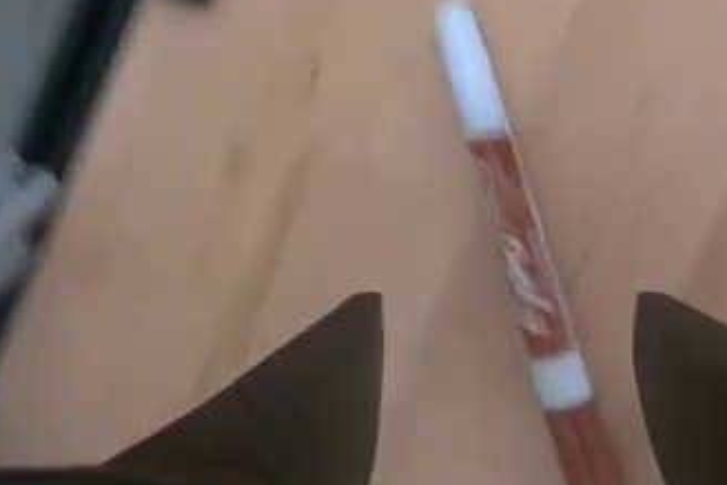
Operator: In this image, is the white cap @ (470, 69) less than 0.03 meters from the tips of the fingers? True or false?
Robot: False
